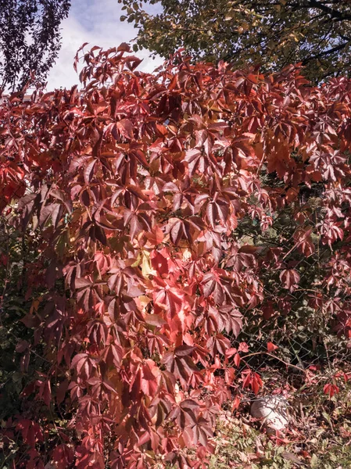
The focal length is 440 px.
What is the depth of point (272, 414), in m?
3.123
